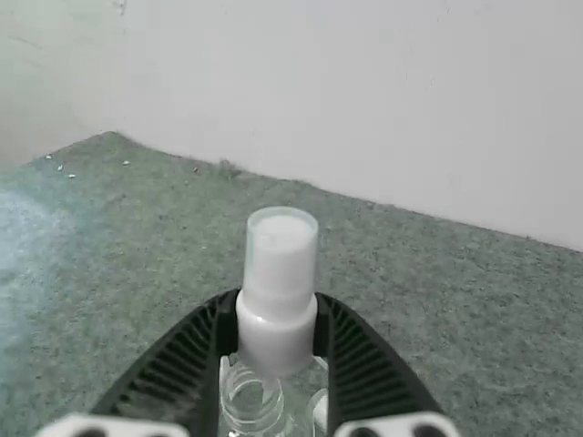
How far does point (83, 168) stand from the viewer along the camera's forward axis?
0.51 m

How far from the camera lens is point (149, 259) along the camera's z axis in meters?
0.36

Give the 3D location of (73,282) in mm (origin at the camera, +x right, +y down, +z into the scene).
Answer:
(-178, 55, 345)

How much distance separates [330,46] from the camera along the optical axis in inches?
13.38

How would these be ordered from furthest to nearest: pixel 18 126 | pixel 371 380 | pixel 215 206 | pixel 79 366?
pixel 18 126 → pixel 215 206 → pixel 79 366 → pixel 371 380

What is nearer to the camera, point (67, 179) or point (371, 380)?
point (371, 380)

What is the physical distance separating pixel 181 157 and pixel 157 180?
0.174 ft

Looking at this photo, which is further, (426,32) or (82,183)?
(82,183)

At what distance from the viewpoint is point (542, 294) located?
28.4 cm

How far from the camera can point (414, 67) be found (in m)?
0.31

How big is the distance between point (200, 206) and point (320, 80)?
0.17m

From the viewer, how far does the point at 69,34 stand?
1.646 ft

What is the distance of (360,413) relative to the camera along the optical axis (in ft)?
0.27

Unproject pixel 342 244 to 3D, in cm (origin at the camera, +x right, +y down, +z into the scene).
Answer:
(4.8, 2.3, 35.0)

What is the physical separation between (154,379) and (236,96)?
362 millimetres

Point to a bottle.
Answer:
(245, 401)

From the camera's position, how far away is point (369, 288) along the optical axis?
1.005 feet

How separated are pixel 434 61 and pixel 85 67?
1.392ft
